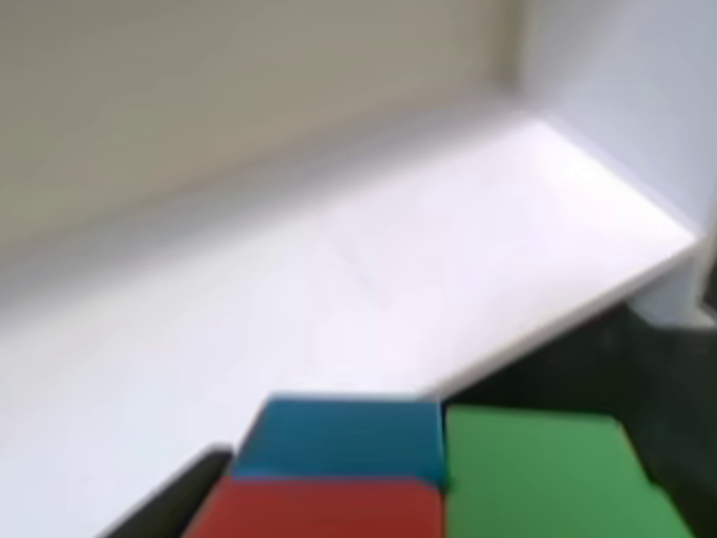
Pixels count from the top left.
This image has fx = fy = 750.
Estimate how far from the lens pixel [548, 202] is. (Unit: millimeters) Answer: About 495 mm from the camera.
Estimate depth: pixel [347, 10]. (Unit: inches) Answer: It's roughly 20.8 in from the lens.
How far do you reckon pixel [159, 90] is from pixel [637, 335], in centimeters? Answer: Looks like 35.4 cm.
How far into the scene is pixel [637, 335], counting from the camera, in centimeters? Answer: It's about 48.9 cm away.
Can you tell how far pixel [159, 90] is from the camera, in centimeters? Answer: The depth is 49.5 cm.
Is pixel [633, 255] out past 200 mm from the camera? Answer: Yes
